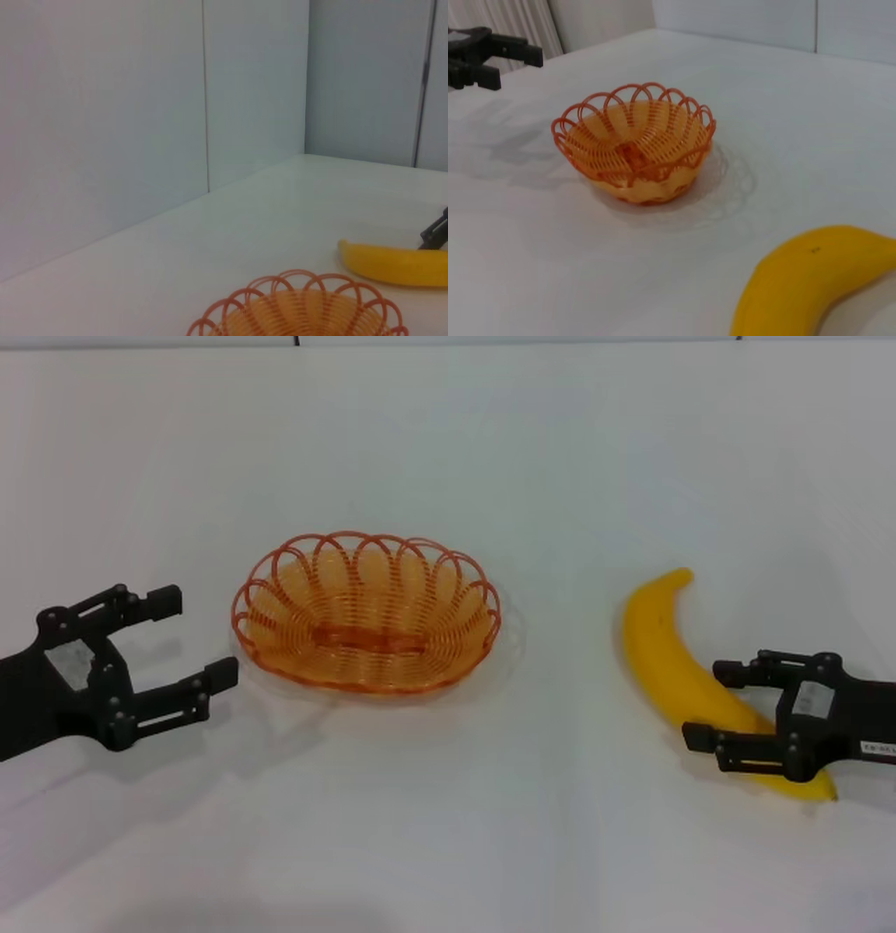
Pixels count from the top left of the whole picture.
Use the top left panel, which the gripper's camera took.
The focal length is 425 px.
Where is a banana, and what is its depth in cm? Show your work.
Pixel: (392, 265)
Edge pixels: (390, 284), (395, 247)
Span in pixels = √((395 − 390)² + (284 − 247)²) = 37 px
True span ≈ 4.1 cm
Distance = focal length × true span ÷ span in pixels = 425 × 4.1 ÷ 37 = 47.1 cm
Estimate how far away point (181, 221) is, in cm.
68.0
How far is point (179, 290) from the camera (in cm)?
48.1
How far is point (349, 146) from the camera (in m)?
1.051
